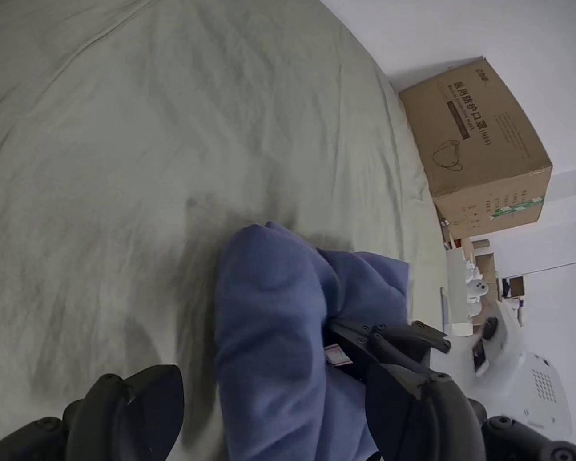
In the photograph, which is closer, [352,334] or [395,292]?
[352,334]

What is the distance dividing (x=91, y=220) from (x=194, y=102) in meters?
0.109

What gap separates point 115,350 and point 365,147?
0.400 meters

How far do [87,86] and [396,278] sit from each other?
10.76 inches

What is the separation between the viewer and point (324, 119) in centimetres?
29.8

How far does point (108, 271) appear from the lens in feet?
0.321

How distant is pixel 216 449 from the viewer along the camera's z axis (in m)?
0.105

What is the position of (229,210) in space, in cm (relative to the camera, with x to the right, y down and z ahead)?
(-3.7, -1.3, 16.0)

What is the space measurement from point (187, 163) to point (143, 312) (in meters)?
0.091

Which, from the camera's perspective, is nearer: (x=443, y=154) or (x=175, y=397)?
(x=175, y=397)

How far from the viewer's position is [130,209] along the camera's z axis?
113 mm

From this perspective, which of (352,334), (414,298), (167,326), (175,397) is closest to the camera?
(175,397)

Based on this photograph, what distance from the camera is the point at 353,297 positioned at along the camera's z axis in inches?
7.31

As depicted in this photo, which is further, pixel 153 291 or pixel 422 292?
pixel 422 292

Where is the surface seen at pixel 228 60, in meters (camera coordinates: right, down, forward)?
(-0.052, -0.159, 0.198)

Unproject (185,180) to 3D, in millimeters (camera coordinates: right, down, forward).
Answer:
(-60, -31, 141)

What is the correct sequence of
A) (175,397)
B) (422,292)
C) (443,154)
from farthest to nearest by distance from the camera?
(443,154)
(422,292)
(175,397)

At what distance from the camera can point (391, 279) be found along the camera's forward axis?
0.208 meters

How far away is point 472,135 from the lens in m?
0.767

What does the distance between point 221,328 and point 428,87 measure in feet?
4.238

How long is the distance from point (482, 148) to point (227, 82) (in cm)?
95.2

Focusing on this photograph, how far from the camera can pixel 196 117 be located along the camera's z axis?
6.21 inches

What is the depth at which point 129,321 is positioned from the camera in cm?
9.8
